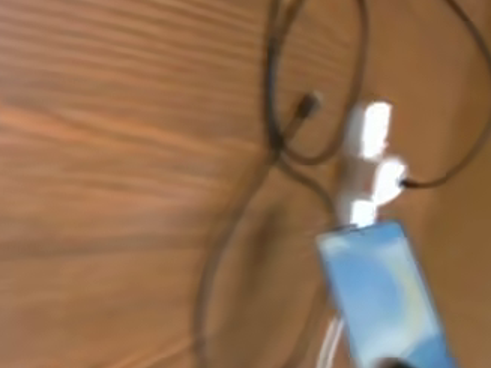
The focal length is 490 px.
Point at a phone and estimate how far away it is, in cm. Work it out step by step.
Pixel: (376, 275)
Opposite edges: (345, 330), (433, 304)
Apparent span = sqrt((433 - 345)^2 + (330 - 304)^2) = 92 px
Real span ≈ 7.6 cm
Distance = focal length * real span / apparent span = 490 * 7.6 / 92 = 40.5 cm
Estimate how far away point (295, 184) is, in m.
0.482
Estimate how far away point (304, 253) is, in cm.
53.9
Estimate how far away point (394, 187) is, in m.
0.553
